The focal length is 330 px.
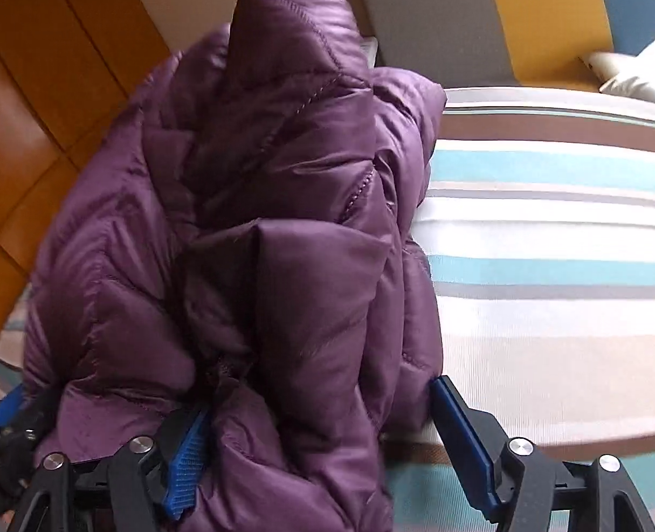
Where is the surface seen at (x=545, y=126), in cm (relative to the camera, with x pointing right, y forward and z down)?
(17.0, 20.2, -11.4)

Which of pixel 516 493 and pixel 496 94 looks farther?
pixel 496 94

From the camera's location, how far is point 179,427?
75 millimetres

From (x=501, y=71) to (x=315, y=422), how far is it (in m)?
0.978

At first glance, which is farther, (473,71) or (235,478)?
(473,71)

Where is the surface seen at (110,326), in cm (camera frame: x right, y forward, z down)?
(-7.1, 8.9, 1.8)

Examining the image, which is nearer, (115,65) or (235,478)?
(235,478)

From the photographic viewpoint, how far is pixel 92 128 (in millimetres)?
873

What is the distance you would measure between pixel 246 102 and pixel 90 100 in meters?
1.241

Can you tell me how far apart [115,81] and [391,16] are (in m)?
0.999

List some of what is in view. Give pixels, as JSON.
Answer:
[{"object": "bed cover", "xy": [603, 287]}]

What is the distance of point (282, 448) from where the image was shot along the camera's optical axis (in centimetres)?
7.8

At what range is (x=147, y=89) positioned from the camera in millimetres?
154

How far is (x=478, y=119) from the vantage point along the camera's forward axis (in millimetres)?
229

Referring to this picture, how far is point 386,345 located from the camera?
0.095 metres

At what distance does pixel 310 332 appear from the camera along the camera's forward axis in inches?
2.94

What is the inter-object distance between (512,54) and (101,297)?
1002 mm

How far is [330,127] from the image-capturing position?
89 millimetres
